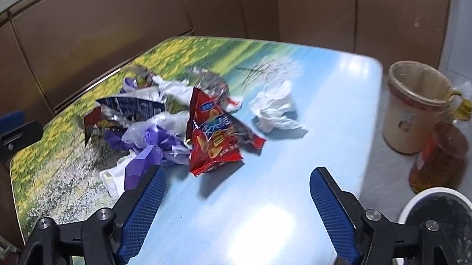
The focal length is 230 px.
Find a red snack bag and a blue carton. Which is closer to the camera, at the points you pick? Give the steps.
Red snack bag: at (214, 138), depth ≈ 23.2 cm
Blue carton: at (134, 109), depth ≈ 29.1 cm
Depths: 23.2 < 29.1
Closer to the camera: red snack bag
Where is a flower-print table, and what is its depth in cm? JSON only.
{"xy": [269, 226], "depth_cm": 18.2}
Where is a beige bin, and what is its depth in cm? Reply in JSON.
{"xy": [412, 105], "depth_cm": 56.3}
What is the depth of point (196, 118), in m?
0.231
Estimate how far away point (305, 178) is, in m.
0.215
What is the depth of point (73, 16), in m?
0.466
